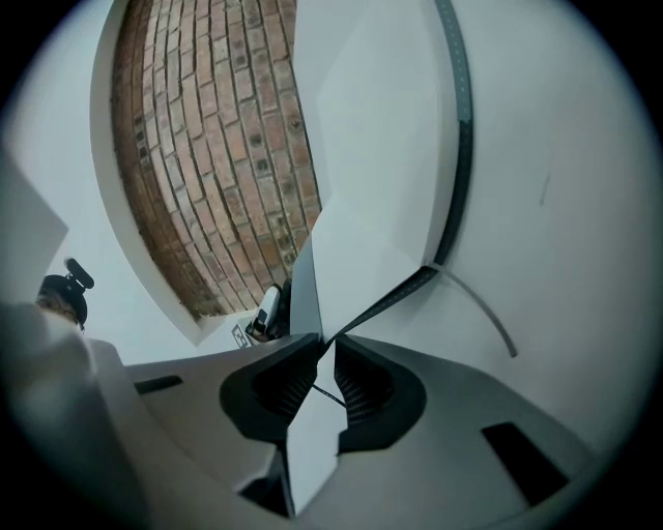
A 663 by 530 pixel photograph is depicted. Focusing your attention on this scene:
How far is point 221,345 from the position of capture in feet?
1.705

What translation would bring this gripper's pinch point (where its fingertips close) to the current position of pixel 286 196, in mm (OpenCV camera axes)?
(-127, -257, 353)

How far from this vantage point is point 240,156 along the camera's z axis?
37.7 centimetres

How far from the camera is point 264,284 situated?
59.7cm

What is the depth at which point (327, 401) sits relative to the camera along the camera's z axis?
16.18 inches

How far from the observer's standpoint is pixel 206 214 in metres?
0.432

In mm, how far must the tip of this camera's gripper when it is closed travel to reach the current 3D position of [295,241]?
460

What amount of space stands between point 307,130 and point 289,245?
0.372 meters

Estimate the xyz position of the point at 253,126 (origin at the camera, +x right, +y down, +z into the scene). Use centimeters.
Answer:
(-21.9, -38.9, 34.2)

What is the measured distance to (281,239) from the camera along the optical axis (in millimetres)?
524

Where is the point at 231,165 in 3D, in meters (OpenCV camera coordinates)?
(-0.293, -0.289, 0.381)

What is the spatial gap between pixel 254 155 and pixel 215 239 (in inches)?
12.13

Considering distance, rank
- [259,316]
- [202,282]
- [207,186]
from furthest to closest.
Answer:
1. [202,282]
2. [207,186]
3. [259,316]

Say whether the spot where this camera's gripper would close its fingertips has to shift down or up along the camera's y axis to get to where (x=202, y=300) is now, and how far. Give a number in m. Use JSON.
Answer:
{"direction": "down", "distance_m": 0.123}

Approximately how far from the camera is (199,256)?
490mm

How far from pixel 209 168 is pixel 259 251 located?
0.319 metres

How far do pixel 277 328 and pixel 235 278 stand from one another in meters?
0.384

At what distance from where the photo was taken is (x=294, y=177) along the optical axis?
43.8cm

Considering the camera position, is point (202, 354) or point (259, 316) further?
point (202, 354)

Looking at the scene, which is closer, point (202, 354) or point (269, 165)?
point (269, 165)

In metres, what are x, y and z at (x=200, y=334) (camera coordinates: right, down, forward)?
(-0.586, 0.335, 0.556)

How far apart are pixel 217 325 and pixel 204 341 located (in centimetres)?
9.0

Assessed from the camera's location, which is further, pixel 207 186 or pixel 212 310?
pixel 212 310

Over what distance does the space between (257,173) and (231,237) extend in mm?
232

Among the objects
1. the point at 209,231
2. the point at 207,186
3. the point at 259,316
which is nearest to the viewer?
the point at 259,316

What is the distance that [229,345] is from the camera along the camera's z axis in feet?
1.698
